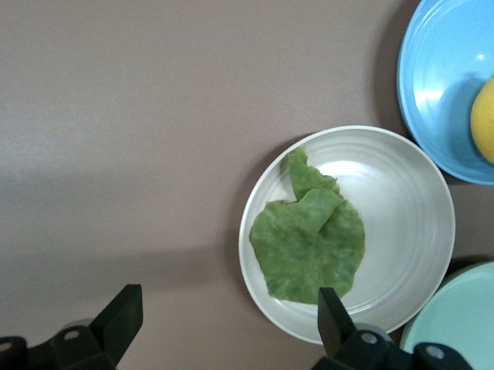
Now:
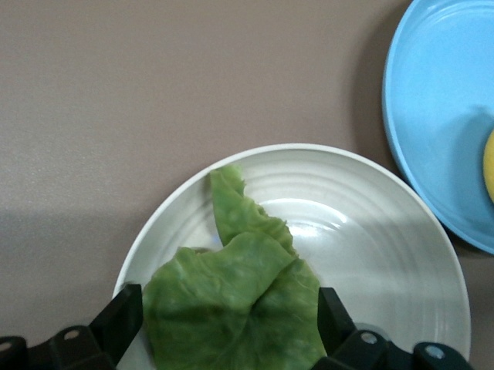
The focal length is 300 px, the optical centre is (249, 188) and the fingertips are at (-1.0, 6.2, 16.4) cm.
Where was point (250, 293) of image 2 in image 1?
[318, 224]
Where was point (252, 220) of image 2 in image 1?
[315, 181]
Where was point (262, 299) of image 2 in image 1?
[324, 226]
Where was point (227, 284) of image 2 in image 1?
[303, 220]
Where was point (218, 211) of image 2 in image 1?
[294, 177]
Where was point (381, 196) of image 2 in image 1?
[398, 152]
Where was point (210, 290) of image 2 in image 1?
[292, 225]
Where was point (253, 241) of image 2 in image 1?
[317, 193]
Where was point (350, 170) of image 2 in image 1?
[376, 138]
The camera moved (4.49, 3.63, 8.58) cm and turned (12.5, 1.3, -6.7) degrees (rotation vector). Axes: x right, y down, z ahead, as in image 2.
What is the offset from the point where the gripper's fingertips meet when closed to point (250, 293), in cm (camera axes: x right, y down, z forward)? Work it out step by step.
In image 1: (318, 224)
Lens distortion: small
With the camera's turn undone = (318, 224) rotated by (-12.5, -1.3, 6.7) degrees = (306, 301)
Parallax in x = 306 - 250 = 56 px
Pixels from centre = 306 - 249 = 57 px
Depth = (focal length * move right - pixels from centre * move ahead) / parallax = (300 * 4.49 - 57 * 8.58) / 56 = (1347 - 489.06) / 56 = 857.94 / 56 = 15.3 cm
Right of the camera = (x - centre x) * depth / focal length = (250 - 249) * 15.3 / 300 = 0.1 cm
Down from the camera = (y - centre y) * depth / focal length = (293 - 188) * 15.3 / 300 = 5.4 cm
Offset = (right, down, depth) - fingertips = (0.1, 5.4, 15.3) - (-1.0, 6.2, 16.4) = (1.1, -0.8, -1.1) cm
Between the fingers? yes
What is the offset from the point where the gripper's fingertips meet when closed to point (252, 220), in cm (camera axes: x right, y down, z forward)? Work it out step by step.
In image 1: (315, 181)
Lens distortion: small
With the camera's turn undone = (315, 181) rotated by (-12.5, -1.3, 6.7) degrees = (306, 255)
Parallax in x = 306 - 252 = 54 px
Pixels from centre = 306 - 249 = 57 px
Depth = (focal length * move right - pixels from centre * move ahead) / parallax = (300 * 4.49 - 57 * 8.58) / 54 = (1347 - 489.06) / 54 = 857.94 / 54 = 15.9 cm
Right of the camera = (x - centre x) * depth / focal length = (252 - 249) * 15.9 / 300 = 0.2 cm
Down from the camera = (y - centre y) * depth / focal length = (220 - 188) * 15.9 / 300 = 1.7 cm
Offset = (right, down, depth) - fingertips = (0.2, 1.7, 15.9) - (-1.0, 6.2, 16.4) = (1.2, -4.5, -0.5) cm
Between the fingers? no
